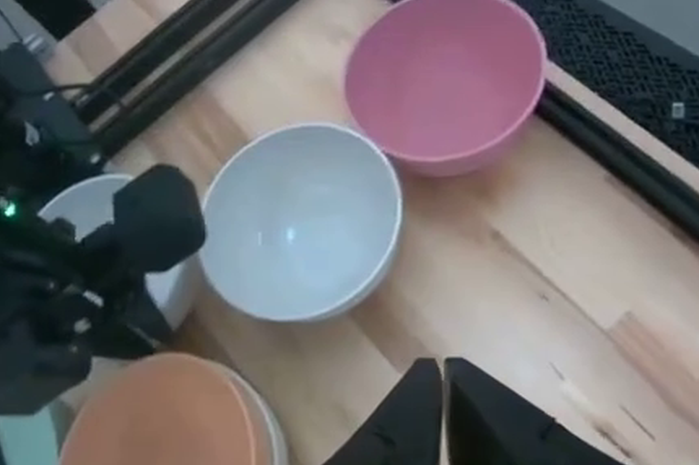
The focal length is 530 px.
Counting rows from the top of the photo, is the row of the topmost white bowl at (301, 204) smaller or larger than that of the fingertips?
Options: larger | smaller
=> smaller
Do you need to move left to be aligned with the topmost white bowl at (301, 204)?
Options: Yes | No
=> Yes
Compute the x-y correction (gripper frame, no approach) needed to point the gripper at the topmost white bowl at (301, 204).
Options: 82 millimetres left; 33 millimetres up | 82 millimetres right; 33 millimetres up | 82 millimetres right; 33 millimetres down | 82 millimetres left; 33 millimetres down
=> 82 millimetres left; 33 millimetres down
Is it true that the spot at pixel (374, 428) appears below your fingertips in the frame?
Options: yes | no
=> yes
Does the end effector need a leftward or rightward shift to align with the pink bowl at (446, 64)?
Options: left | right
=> right
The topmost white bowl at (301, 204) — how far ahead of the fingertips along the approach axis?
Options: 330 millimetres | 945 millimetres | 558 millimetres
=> 330 millimetres
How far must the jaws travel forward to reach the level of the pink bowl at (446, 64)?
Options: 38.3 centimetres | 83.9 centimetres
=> 38.3 centimetres
